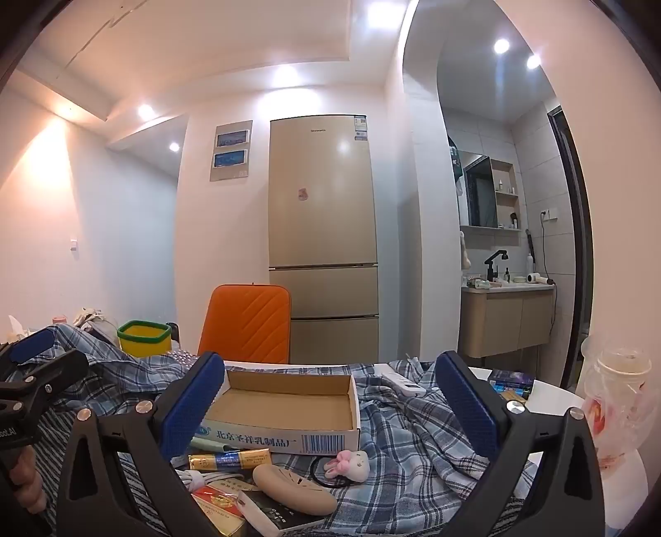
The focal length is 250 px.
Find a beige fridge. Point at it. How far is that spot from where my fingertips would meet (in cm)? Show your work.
Where the fingertips would meet: at (332, 348), depth: about 12.9 cm
Beige fridge: at (322, 230), depth: about 118.9 cm
Forward = object depth - fingertip depth = 118.9 - 12.9 = 106.0 cm
Right of the fingertips: about -3.9 cm
Down from the fingertips: about -26.6 cm
Straight-line distance = sqrt(forward^2 + right^2 + down^2) = sqrt(106.0^2 + (-3.9)^2 + (-26.6)^2) = 109.4 cm
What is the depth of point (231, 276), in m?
1.72
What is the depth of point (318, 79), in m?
1.56
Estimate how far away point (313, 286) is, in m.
1.20
